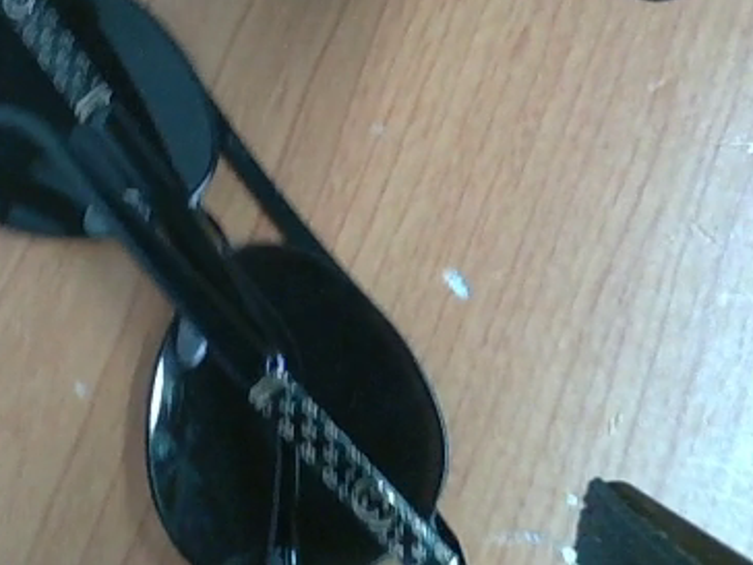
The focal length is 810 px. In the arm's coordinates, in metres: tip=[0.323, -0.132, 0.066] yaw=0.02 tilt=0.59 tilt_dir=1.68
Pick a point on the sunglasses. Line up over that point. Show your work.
Sunglasses: at (232, 383)
Spot straight below the gripper: (292, 481)
Offset right in the image ≈ -0.011 m
Offset up in the image ≈ 0.016 m
Image right, in the arm's axes = (cos(yaw), sin(yaw)) = (cos(0.02), sin(0.02)) = (1.000, 0.020)
Image up, in the arm's axes = (-sin(yaw), cos(yaw)) = (-0.020, 1.000)
Move = offset right * image right + offset up * image up = -0.011 * (1.000, 0.020) + 0.016 * (-0.020, 1.000) = (-0.011, 0.016) m
Target = tip + move = (0.323, -0.132) + (-0.011, 0.016) = (0.312, -0.116) m
Distance to move = sqrt((-0.011)^2 + 0.016^2) = 0.019 m
Lined up to begin with (within 0.02 m)? 0.019 < 0.02, so yes
